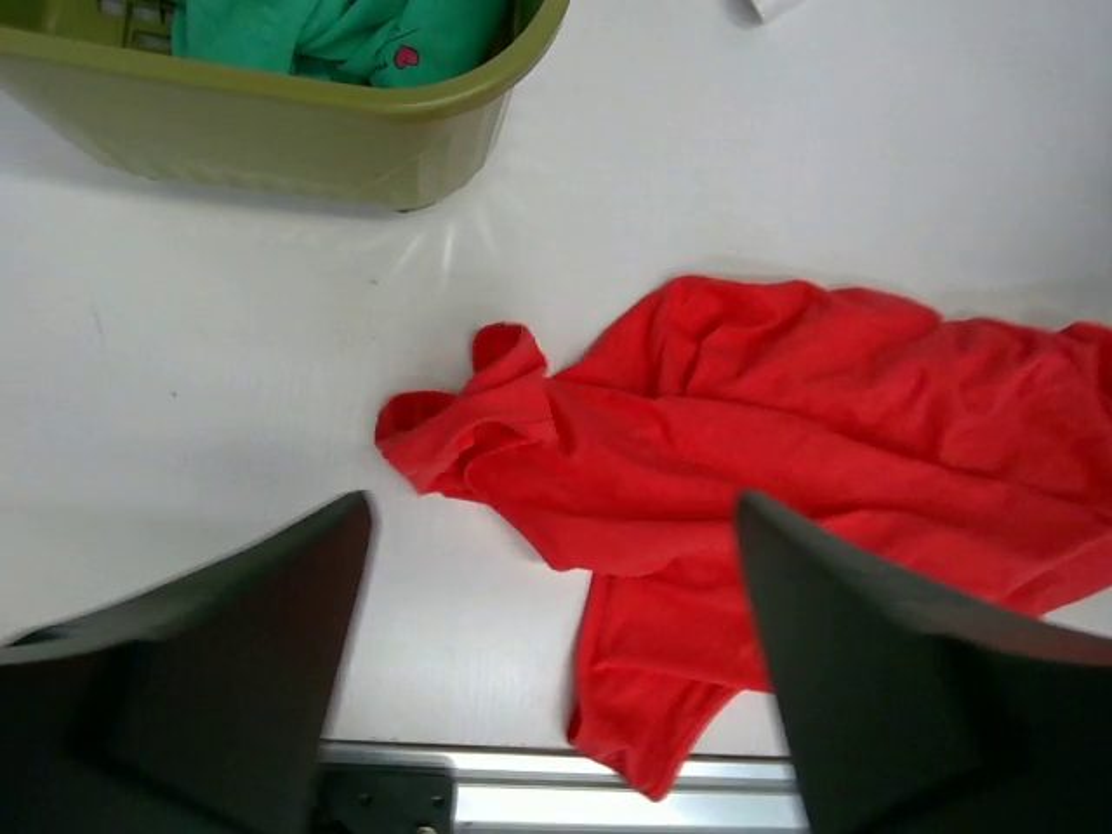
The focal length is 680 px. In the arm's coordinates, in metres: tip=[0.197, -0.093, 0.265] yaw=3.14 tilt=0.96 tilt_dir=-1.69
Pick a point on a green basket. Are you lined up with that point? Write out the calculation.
Green basket: at (87, 61)
Where the gripper would land if lowered straight down: (489, 486)
Gap right in the picture: about -0.142 m
Gap up in the picture: about 0.143 m
Picture right, in the arm's axes = (cos(yaw), sin(yaw)) = (cos(3.14), sin(3.14)) = (-1.000, 0.002)
Picture up, in the arm's axes = (-sin(yaw), cos(yaw)) = (-0.002, -1.000)
Move = gap right * picture right + gap up * picture up = -0.142 * (-1.000, 0.002) + 0.143 * (-0.002, -1.000) = (0.142, -0.143) m
New position = tip + move = (0.197, -0.093) + (0.142, -0.143) = (0.339, -0.236) m
Distance to move = sqrt(0.142^2 + (-0.143)^2) = 0.202 m
Lined up (within 0.02 m)? 0.202 >= 0.02, so no
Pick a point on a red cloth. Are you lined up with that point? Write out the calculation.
Red cloth: at (944, 443)
Where the gripper would land if lowered straight down: (489, 486)
Gap right in the picture: about 0.283 m
Gap up in the picture: about 0.024 m
Picture right, in the arm's axes = (cos(yaw), sin(yaw)) = (cos(3.14), sin(3.14)) = (-1.000, 0.002)
Picture up, in the arm's axes = (-sin(yaw), cos(yaw)) = (-0.002, -1.000)
Move = gap right * picture right + gap up * picture up = 0.283 * (-1.000, 0.002) + 0.024 * (-0.002, -1.000) = (-0.283, -0.023) m
New position = tip + move = (0.197, -0.093) + (-0.283, -0.023) = (-0.086, -0.116) m
Distance to move = sqrt((-0.283)^2 + (-0.023)^2) = 0.284 m
Lined up (within 0.02 m)? 0.284 >= 0.02, so no
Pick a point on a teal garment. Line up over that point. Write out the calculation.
Teal garment: at (357, 42)
Where the gripper would land if lowered straight down: (489, 486)
Gap right in the picture: about -0.072 m
Gap up in the picture: about 0.230 m
Picture right, in the arm's axes = (cos(yaw), sin(yaw)) = (cos(3.14), sin(3.14)) = (-1.000, 0.002)
Picture up, in the arm's axes = (-sin(yaw), cos(yaw)) = (-0.002, -1.000)
Move = gap right * picture right + gap up * picture up = -0.072 * (-1.000, 0.002) + 0.230 * (-0.002, -1.000) = (0.072, -0.230) m
New position = tip + move = (0.197, -0.093) + (0.072, -0.230) = (0.269, -0.323) m
Distance to move = sqrt(0.072^2 + (-0.230)^2) = 0.241 m
Lined up to begin with (within 0.02 m)? 0.241 >= 0.02, so no
